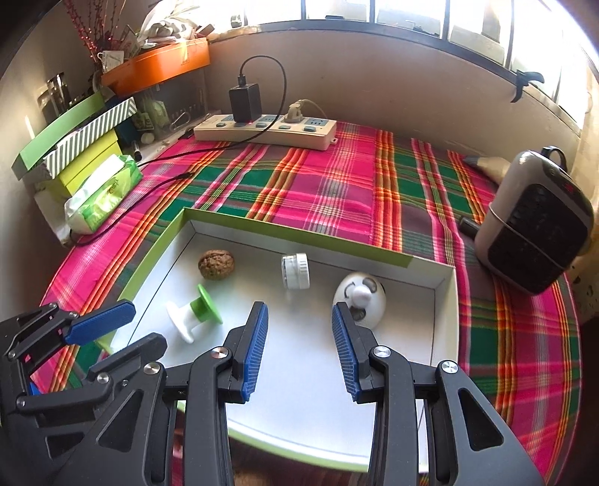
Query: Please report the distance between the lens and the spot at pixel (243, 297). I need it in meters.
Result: ~0.18 meters
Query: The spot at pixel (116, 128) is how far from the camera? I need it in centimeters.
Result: ~36 centimeters
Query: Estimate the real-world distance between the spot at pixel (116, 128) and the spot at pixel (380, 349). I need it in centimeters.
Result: ~62 centimeters
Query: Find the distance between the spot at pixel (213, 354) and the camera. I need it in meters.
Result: ~0.08 meters
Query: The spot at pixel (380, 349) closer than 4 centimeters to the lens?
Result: no
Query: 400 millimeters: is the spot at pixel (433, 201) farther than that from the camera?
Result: no
